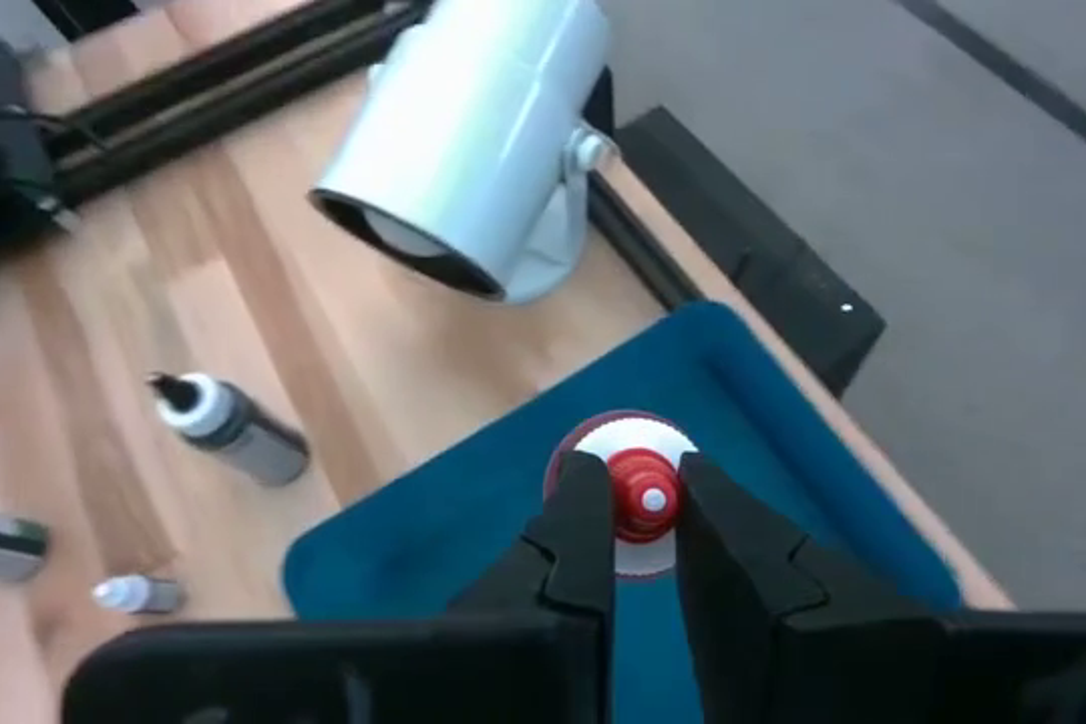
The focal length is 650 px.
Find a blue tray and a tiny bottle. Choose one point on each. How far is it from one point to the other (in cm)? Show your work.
Blue tray: pixel (385, 562), depth ≈ 35.7 cm
Tiny bottle: pixel (210, 413), depth ≈ 30.2 cm
Offset in the image plane ≈ 10.8 cm
Depth offset = 35.7 − 30.2 = 5.5 cm
Straight-line distance = √(offset in the image plane² + depth offset²) = √(10.8² + 5.5²) = 12.1 cm
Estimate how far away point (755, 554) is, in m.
0.070
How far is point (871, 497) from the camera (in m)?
0.304
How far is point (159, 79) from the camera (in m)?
0.501
